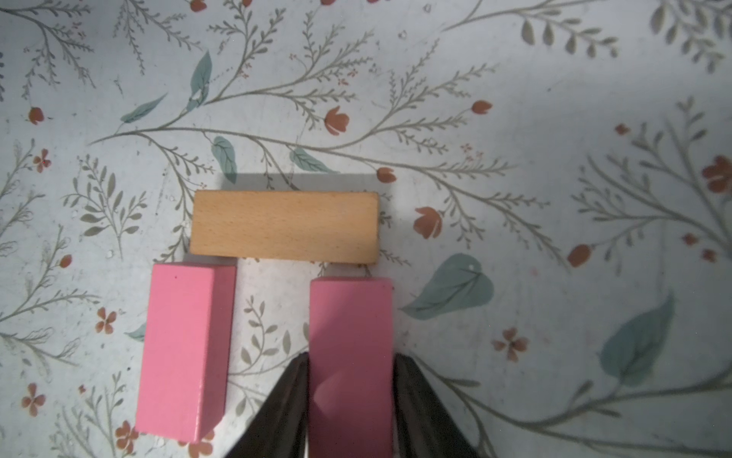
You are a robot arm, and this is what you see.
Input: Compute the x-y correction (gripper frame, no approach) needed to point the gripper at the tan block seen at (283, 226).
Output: 0.028 meters to the left, 0.045 meters up
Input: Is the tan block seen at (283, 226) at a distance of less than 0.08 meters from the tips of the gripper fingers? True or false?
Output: true
